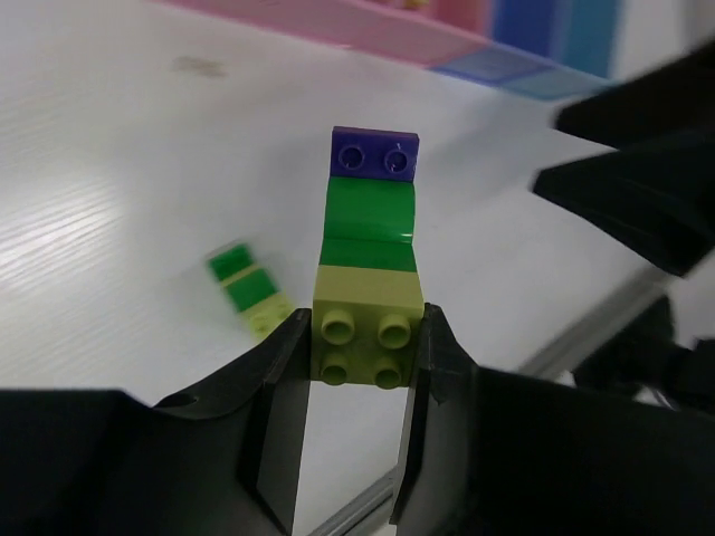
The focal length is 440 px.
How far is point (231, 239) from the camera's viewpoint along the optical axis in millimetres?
322

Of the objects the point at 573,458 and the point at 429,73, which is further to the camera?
the point at 429,73

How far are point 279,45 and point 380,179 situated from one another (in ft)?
0.69

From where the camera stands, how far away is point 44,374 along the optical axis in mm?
282

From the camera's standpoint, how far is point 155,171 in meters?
0.29

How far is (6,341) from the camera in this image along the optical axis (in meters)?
0.27

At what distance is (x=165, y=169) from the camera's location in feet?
0.97

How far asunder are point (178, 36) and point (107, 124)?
74 mm

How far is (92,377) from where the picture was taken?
0.969 ft

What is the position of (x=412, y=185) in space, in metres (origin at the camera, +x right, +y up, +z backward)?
(0.020, 0.032, -0.163)

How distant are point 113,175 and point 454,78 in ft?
0.94

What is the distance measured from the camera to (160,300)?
0.31m

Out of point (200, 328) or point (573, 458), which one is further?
point (200, 328)

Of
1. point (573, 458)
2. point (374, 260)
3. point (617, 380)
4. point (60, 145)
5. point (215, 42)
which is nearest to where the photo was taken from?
point (573, 458)

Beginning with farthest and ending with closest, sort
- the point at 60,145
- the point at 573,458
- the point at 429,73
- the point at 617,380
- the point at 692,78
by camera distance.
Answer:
the point at 617,380 > the point at 429,73 > the point at 60,145 > the point at 692,78 > the point at 573,458

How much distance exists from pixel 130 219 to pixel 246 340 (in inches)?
4.72

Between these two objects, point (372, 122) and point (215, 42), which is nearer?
point (215, 42)

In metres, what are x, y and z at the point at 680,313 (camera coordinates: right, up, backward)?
(0.454, -0.058, -0.609)

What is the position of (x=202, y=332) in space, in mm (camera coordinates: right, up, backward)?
(-114, -44, -324)

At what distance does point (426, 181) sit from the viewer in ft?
1.28

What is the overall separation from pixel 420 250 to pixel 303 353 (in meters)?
0.29

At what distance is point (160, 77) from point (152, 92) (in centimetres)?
1.1

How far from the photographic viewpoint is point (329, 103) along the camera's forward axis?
33.9cm
